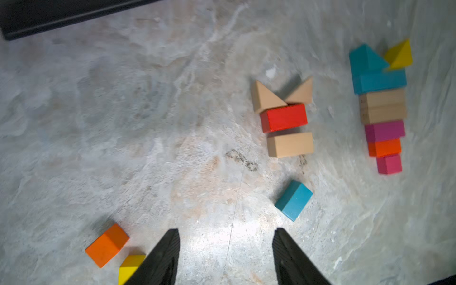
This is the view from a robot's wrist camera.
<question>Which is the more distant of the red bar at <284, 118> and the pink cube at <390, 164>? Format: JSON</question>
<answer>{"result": "pink cube"}</answer>
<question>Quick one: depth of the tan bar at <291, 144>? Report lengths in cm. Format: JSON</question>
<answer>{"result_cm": 23.0}</answer>
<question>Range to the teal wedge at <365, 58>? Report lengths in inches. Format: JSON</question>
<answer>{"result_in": 10.0}</answer>
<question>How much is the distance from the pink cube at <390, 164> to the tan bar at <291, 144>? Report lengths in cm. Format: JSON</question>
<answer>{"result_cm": 18.6}</answer>
